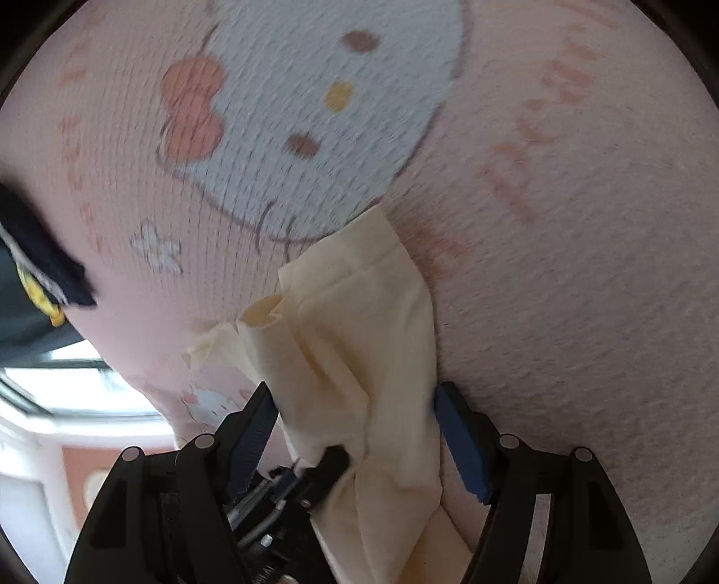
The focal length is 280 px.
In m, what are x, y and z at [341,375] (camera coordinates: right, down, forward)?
(-0.008, 0.032, 0.128)

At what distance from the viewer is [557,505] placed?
0.175ft

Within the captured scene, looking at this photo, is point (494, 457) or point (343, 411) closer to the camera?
point (494, 457)

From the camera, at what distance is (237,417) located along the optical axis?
0.090 meters

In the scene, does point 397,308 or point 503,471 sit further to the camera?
point 397,308

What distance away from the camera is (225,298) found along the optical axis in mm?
214

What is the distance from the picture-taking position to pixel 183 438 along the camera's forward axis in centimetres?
48.5

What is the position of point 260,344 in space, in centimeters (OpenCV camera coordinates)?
(-3.9, 1.5, 10.5)

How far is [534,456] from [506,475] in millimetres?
13

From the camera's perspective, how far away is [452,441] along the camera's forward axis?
0.096m

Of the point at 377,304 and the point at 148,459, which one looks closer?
the point at 148,459

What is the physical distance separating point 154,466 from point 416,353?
0.375ft

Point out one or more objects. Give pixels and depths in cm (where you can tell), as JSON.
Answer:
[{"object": "garment", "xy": [360, 315], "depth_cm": 12.2}, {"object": "pink sheet", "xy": [562, 270]}]

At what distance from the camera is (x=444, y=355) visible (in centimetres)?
11.9

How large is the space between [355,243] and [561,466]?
4.63 inches

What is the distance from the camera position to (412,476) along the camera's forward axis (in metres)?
0.129

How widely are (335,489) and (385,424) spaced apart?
5.4 centimetres

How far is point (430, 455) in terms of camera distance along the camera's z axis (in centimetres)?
12.6
